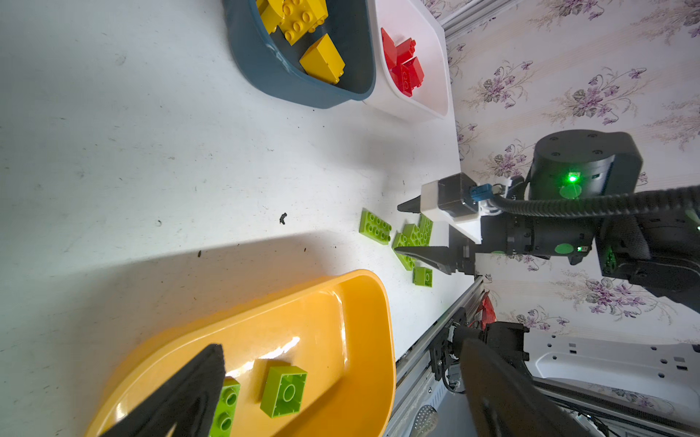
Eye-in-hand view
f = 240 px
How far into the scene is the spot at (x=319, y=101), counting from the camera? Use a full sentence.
Relative to the camera, the spot at (x=319, y=101) sits at a depth of 270 millimeters.
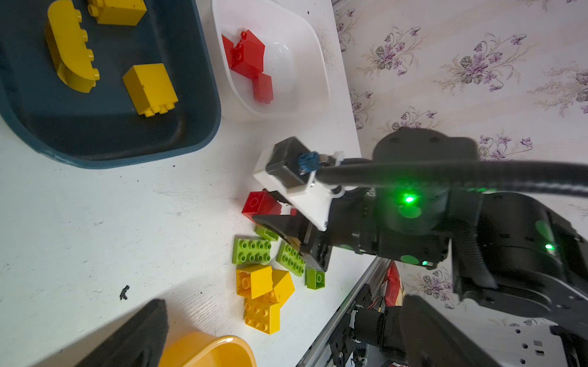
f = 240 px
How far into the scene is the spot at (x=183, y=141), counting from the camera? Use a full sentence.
Relative to the camera, the spot at (x=183, y=141) sits at a depth of 275 millimeters.
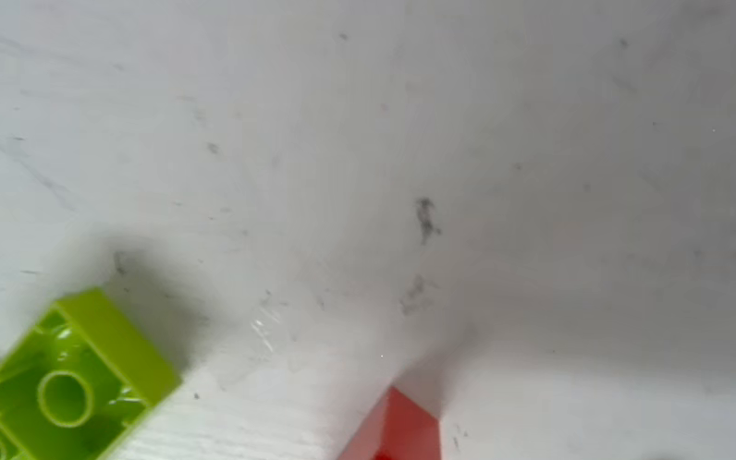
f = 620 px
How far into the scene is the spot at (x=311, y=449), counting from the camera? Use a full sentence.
Relative to the camera, the spot at (x=311, y=449) sits at a depth of 160 millimeters.
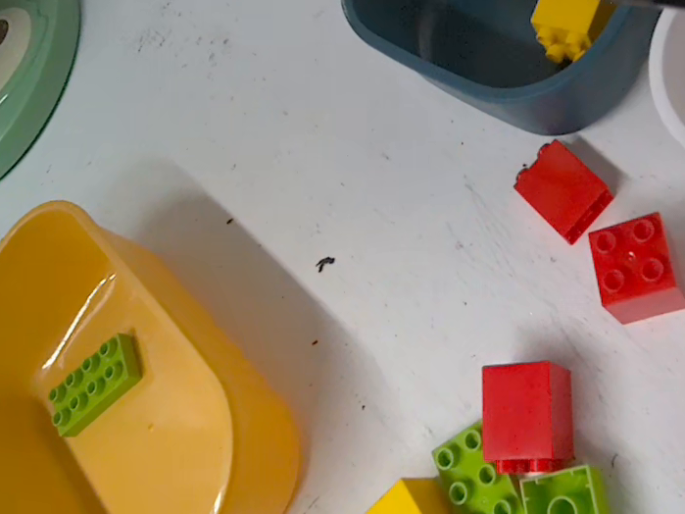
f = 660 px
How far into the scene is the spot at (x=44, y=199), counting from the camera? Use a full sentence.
Relative to the camera, the spot at (x=44, y=199) sits at a depth of 570 millimeters.
